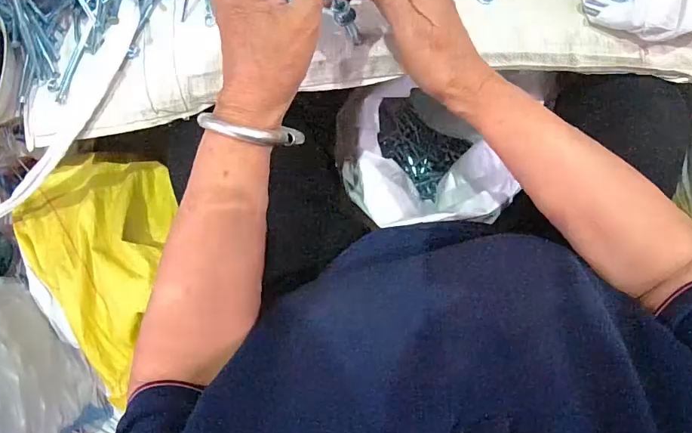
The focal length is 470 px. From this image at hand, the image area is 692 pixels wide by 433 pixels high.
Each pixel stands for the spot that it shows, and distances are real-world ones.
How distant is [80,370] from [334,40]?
25.38 inches

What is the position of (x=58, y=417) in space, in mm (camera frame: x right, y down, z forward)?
(-448, 307, 571)

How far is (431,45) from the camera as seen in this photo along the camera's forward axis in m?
0.292

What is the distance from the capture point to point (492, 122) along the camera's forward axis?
1.037 feet

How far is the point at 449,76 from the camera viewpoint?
302 millimetres

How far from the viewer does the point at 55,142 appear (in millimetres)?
460

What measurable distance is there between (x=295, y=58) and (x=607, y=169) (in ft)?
0.745

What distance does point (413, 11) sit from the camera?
0.285 metres

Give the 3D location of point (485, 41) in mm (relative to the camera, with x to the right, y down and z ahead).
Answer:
(124, -156, 381)

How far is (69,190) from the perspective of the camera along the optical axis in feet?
1.952

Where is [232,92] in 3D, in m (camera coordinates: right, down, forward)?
(-0.072, -0.079, 0.282)

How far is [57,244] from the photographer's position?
1.826ft

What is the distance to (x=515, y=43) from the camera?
376 millimetres

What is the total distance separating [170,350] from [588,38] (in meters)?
0.428

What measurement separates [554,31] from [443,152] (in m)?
0.474

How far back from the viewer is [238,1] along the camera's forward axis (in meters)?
0.252

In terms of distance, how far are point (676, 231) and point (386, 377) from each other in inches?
8.90
